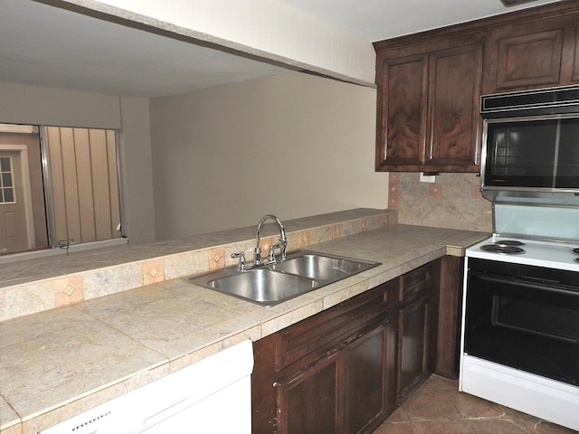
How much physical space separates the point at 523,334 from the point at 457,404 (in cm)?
57

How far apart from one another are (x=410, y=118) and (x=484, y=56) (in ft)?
1.88

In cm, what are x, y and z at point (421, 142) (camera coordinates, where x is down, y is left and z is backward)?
(-51, -90, -279)

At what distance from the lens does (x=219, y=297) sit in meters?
1.57

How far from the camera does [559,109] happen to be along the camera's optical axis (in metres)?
2.13

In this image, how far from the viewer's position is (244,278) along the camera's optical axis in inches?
77.0

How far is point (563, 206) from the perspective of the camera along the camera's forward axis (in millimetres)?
2506

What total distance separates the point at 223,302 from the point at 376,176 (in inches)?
80.9

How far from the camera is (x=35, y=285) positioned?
1403 millimetres

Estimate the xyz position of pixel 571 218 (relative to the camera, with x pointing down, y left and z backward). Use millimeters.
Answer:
(8, -1709, -2482)

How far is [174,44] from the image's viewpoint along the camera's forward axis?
2.85 m

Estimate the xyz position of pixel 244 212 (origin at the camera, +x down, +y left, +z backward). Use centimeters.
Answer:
(-4, 47, -427)

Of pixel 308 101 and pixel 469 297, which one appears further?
pixel 308 101

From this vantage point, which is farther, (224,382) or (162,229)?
(162,229)

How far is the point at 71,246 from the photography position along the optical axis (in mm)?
5016

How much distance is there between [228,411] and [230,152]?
3356 mm

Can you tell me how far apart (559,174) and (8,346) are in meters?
2.53

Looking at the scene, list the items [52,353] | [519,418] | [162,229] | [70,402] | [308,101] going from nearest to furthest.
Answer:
[70,402]
[52,353]
[519,418]
[308,101]
[162,229]

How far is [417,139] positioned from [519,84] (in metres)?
0.67

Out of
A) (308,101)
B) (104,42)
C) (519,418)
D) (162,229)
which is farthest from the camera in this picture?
(162,229)

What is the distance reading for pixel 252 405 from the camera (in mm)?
1387

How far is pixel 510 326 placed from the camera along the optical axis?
225 cm

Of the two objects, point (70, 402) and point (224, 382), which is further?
point (224, 382)
